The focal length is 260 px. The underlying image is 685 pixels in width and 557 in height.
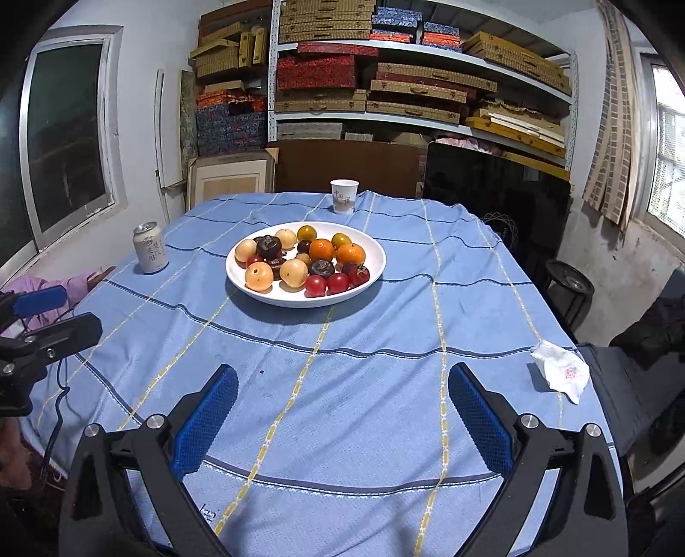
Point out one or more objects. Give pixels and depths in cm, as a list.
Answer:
- drink can (150, 247): 39.2 cm
- paper cup (344, 195): 64.1 cm
- crumpled tissue (560, 370): 22.9 cm

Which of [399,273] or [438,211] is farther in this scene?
[438,211]

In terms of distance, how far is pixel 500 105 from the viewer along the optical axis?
1.11m

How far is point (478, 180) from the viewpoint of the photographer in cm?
121.5

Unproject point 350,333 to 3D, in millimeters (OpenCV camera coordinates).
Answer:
(8, 52, 322)

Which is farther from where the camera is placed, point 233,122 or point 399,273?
point 233,122

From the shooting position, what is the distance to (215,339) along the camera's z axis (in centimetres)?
30.1

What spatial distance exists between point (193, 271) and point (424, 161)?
1.34 m

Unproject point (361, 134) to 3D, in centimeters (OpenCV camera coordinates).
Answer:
(9.9, -91.5, 133.6)

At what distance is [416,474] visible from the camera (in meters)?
0.17

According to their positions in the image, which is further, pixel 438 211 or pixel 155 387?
pixel 438 211

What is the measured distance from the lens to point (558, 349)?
9.39 inches

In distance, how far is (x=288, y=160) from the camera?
1.40 meters

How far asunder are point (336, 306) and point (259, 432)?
20.2cm

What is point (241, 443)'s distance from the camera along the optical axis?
0.642ft

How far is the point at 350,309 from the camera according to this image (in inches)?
14.24

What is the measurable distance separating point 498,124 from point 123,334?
5.683ft

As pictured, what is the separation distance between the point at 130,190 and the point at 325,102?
4.013ft
